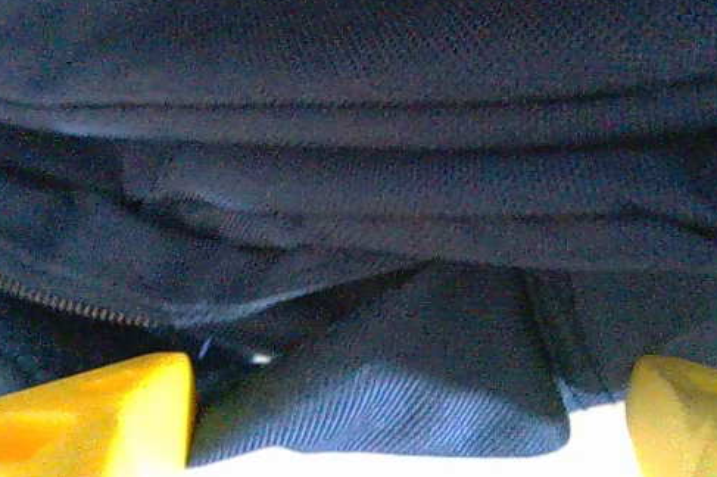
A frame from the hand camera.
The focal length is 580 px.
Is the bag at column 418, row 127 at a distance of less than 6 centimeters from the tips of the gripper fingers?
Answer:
Yes.
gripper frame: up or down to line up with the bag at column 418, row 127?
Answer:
Up.
